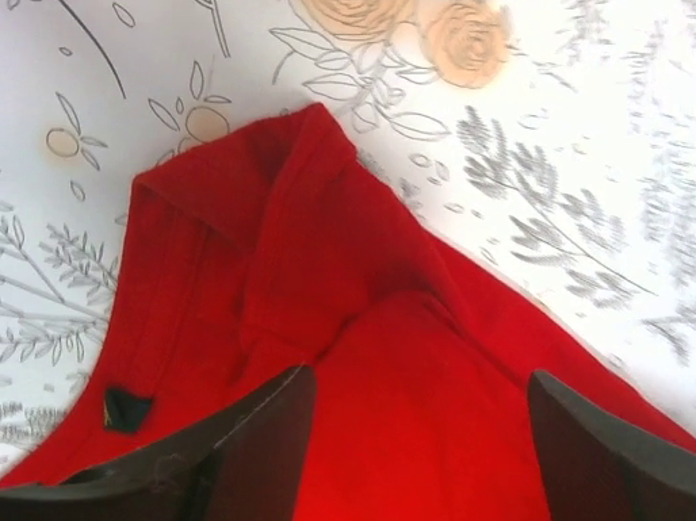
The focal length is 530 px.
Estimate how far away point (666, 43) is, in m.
0.188
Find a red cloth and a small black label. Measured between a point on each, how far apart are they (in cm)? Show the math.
Red cloth: pixel (271, 259), depth ~ 17.8 cm
Small black label: pixel (126, 410), depth ~ 18.8 cm
Difference across the image ~ 7.7 cm
Depth difference = 18.8 - 17.8 = 1.0 cm
Total distance = sqrt(difference across the image**2 + depth difference**2) = sqrt(7.7**2 + 1.0**2) = 7.8 cm
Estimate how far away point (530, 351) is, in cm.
22.0
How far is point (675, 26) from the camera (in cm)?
18.6
